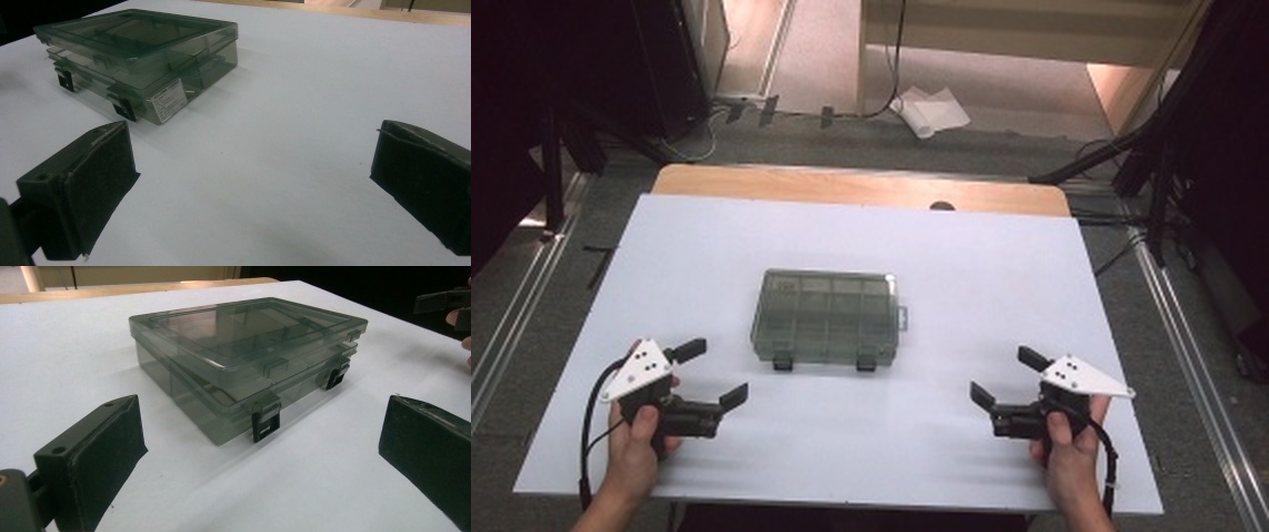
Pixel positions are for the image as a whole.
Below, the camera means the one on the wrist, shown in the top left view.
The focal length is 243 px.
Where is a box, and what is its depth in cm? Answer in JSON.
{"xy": [138, 61], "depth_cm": 19.0}
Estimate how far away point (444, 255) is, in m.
0.118
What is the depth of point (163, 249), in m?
0.139
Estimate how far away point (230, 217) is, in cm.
14.8
